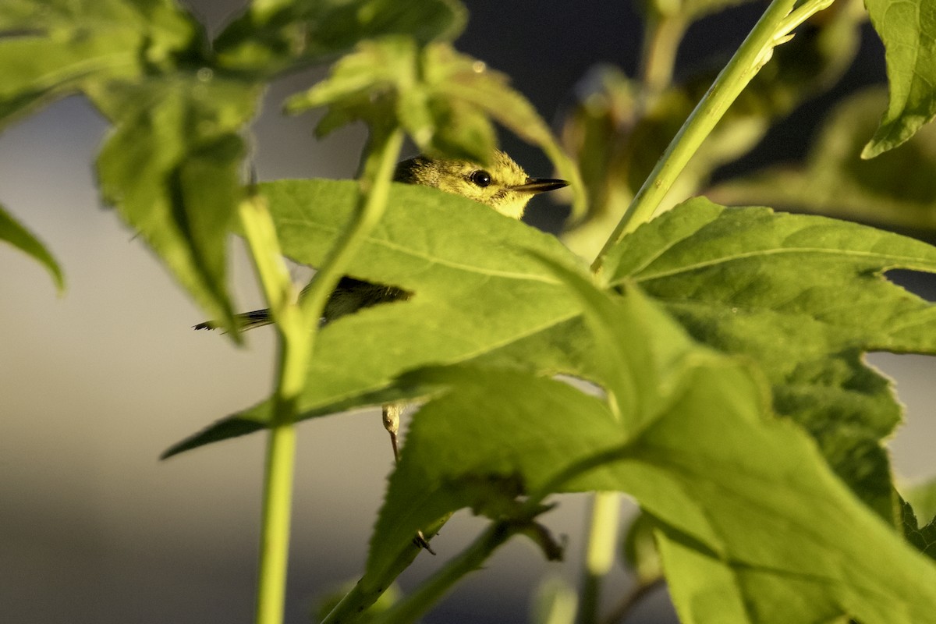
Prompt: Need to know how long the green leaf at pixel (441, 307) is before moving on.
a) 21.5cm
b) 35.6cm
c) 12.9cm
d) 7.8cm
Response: d)

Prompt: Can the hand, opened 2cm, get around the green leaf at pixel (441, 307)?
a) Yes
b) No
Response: b)

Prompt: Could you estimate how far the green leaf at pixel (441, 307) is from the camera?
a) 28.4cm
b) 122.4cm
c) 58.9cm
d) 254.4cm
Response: a)

